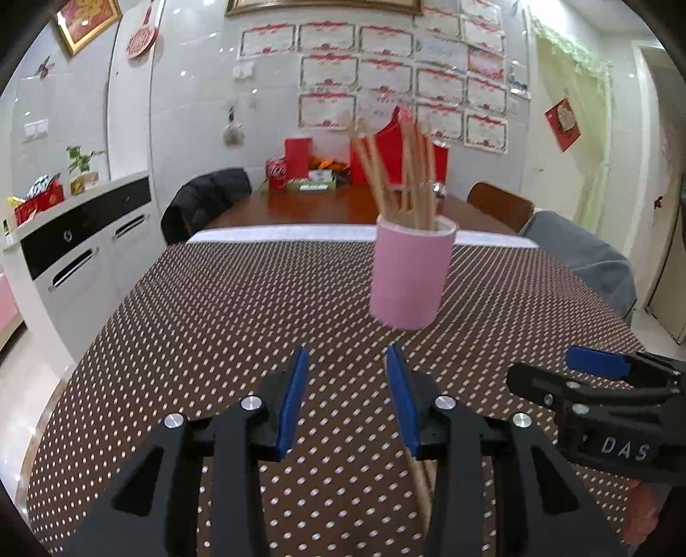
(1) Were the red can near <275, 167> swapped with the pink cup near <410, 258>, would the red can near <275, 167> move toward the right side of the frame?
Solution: yes
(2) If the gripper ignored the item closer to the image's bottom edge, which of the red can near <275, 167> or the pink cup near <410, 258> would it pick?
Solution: the red can
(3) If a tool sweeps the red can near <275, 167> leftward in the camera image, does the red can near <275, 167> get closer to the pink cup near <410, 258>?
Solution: no
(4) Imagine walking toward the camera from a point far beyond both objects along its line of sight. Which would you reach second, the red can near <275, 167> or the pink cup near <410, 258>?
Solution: the pink cup
